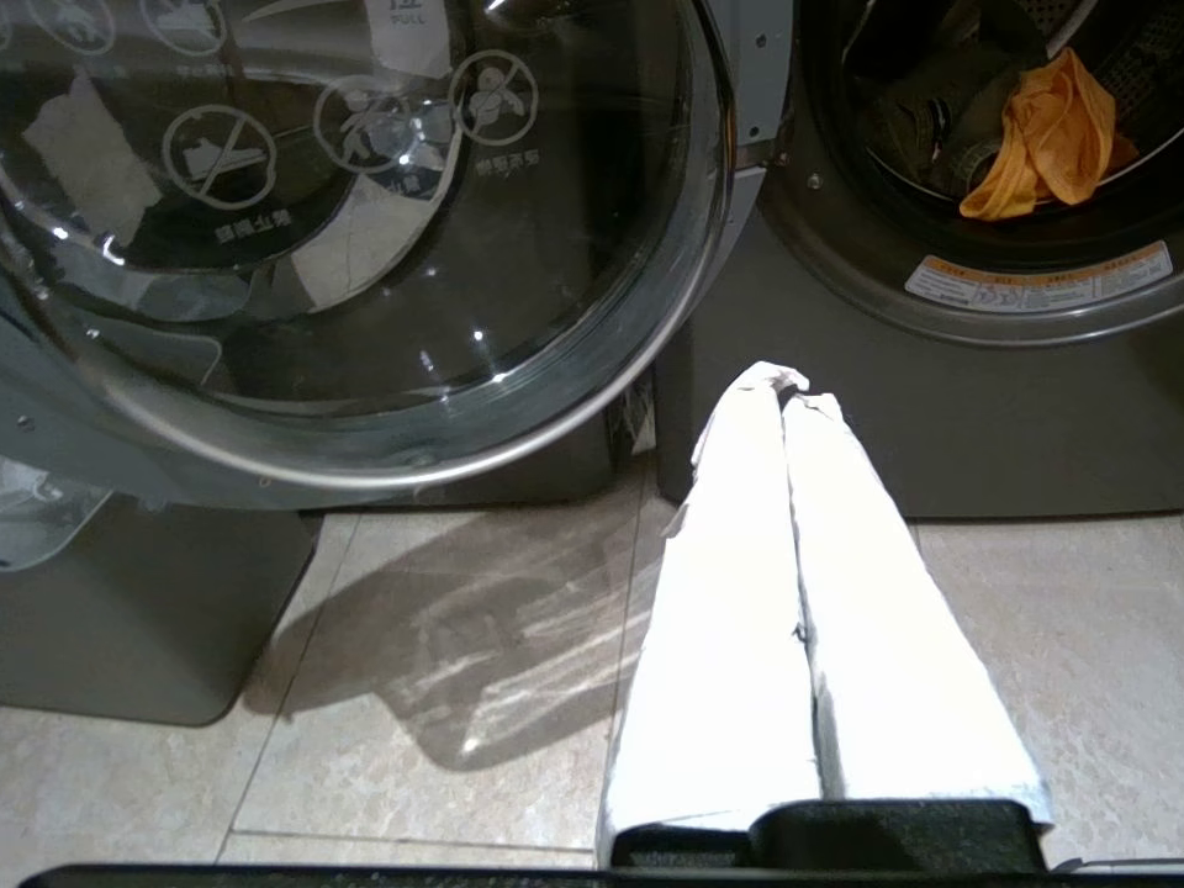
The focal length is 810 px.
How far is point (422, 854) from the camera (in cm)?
73.2
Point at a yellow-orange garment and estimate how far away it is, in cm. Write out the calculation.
Location: (1058, 115)
Edges: (1004, 127), (1105, 173)
Size in pixels = √((1105 − 1004)² + (173 − 127)²) = 111 px
Physical size ≈ 10.4 cm
Distance = focal length × physical size / size in pixels = 810 × 10.4 / 111 = 75.9 cm
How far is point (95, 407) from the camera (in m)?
0.430
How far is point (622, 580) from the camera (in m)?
0.935
